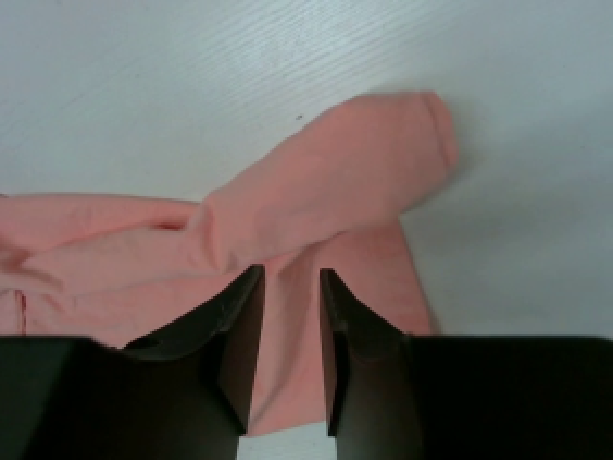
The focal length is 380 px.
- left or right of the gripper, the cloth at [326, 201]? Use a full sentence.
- With respect to the fingers, the cloth at [326, 201] is located on the right.
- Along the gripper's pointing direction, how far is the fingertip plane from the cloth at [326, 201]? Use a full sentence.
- For the fingertips to be even with the cloth at [326, 201], the arm must advance 8.2 centimeters.
